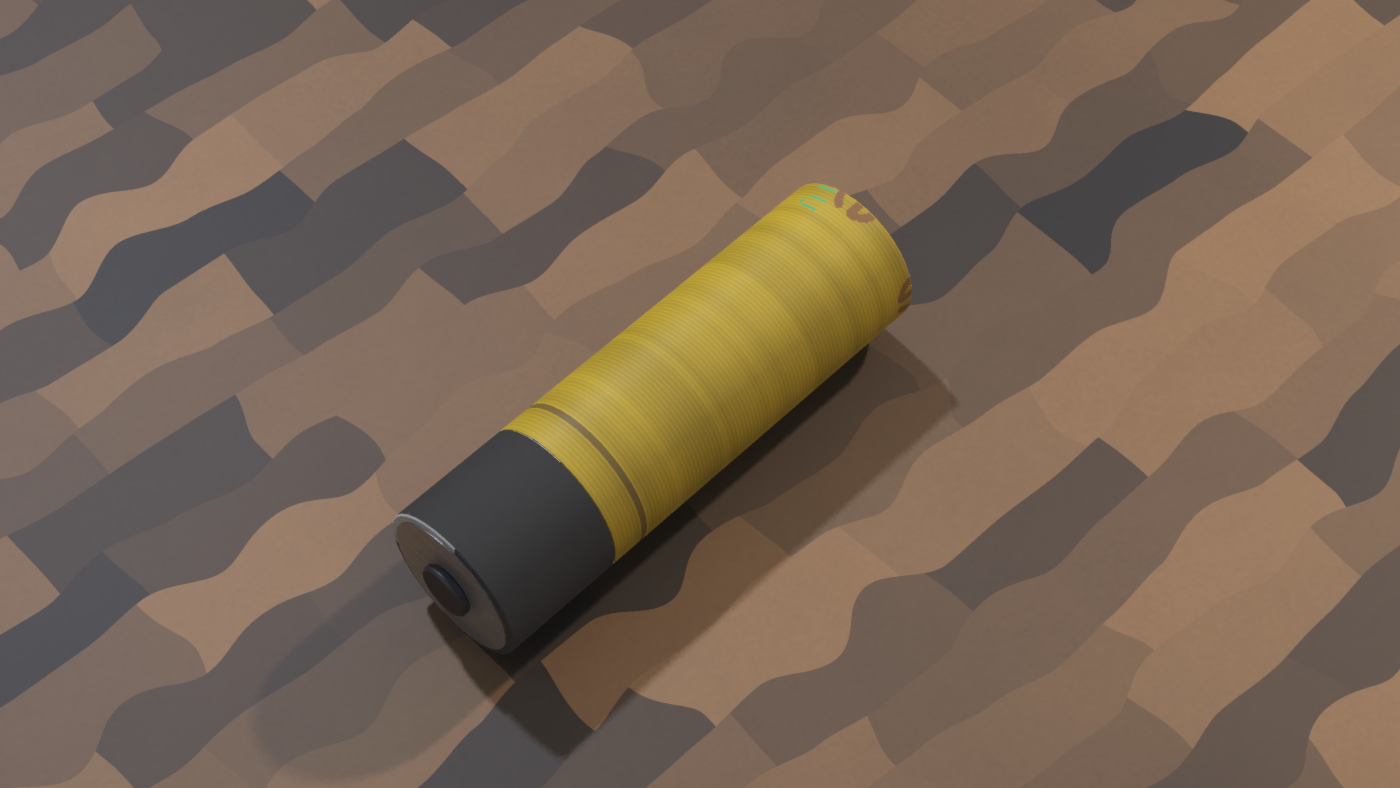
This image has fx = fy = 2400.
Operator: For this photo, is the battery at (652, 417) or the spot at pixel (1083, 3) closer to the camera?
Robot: the battery at (652, 417)
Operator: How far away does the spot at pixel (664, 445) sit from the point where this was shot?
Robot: 28.4 centimeters
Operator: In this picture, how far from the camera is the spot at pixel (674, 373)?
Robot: 28.6 centimeters
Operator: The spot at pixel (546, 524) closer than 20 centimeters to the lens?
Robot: nope
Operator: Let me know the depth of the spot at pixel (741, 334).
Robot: 29.0 centimeters
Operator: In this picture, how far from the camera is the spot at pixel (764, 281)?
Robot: 29.4 centimeters
